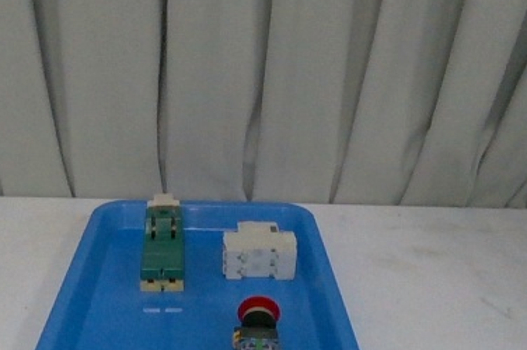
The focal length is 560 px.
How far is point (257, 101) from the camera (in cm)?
68.1
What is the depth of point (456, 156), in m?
0.703
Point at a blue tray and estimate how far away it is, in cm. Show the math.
Location: (118, 340)
Endpoints: (56, 299), (342, 304)
Size in pixels = sqrt((342 - 56)^2 + (304 - 299)^2) = 286 px
Real size: about 25.8 cm
Depth = focal length * real size / size in pixels = 560 * 25.8 / 286 = 50.5 cm
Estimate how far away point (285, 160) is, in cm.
71.1
